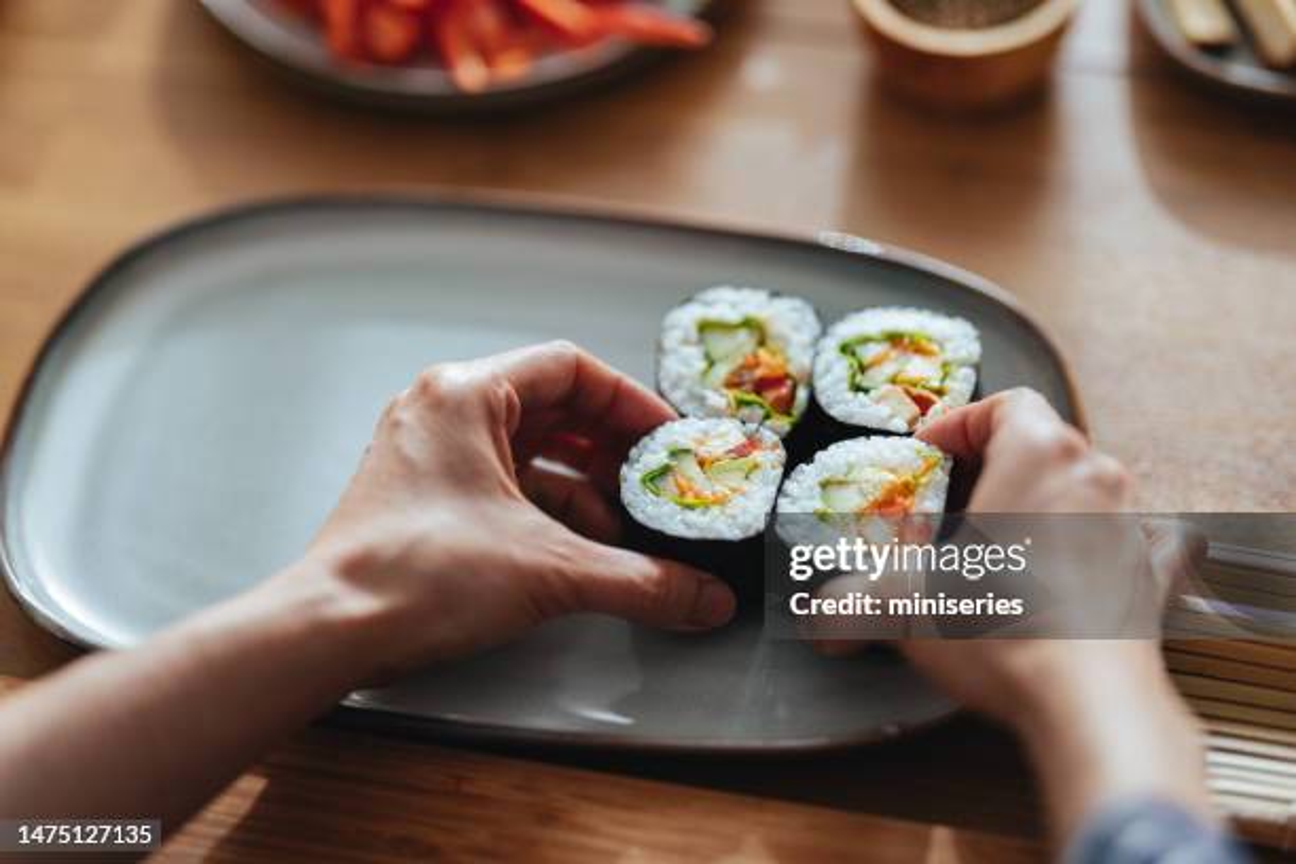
<question>The sushi roll at (704,494) width? A rough figure will do. Tell me briefly.</question>
<answer>Probably around 5 cm.</answer>
